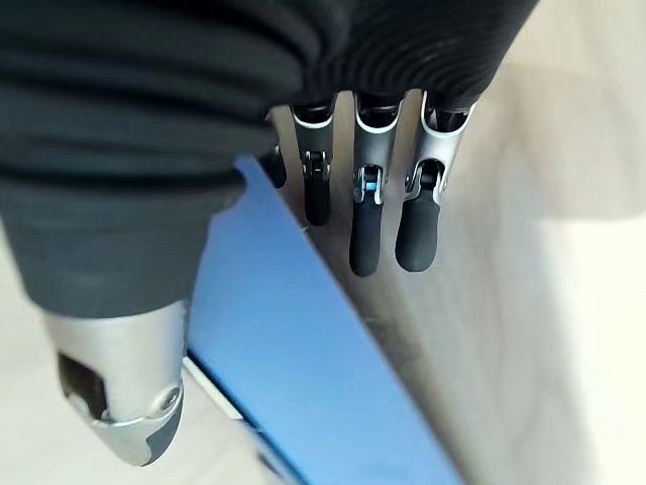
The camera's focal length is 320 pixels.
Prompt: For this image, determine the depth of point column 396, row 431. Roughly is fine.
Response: 138 mm

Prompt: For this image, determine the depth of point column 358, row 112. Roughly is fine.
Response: 113 mm

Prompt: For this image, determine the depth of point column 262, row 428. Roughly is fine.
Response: 127 mm

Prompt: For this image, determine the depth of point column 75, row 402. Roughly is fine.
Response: 69 mm

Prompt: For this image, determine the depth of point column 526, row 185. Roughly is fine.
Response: 118 mm

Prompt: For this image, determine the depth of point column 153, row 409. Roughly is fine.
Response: 81 mm

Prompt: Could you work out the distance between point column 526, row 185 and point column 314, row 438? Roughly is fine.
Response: 128 mm

